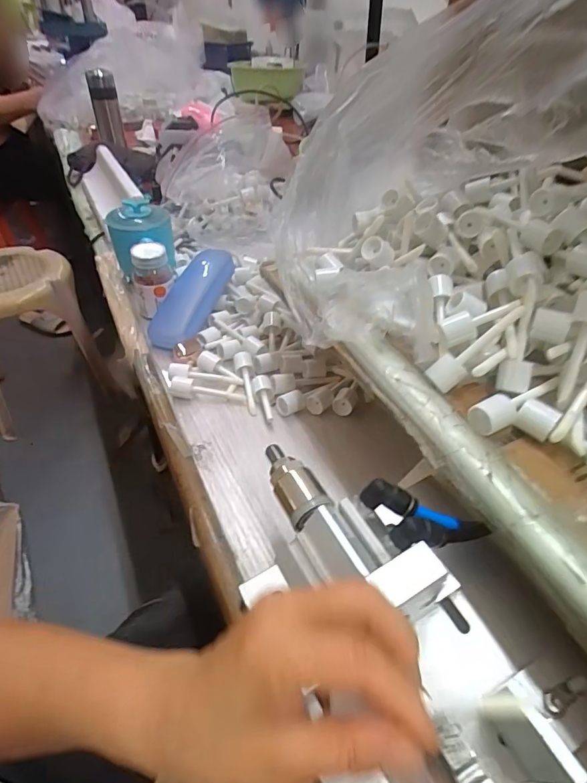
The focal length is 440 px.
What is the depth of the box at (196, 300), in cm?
53.2
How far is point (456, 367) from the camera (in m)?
0.294
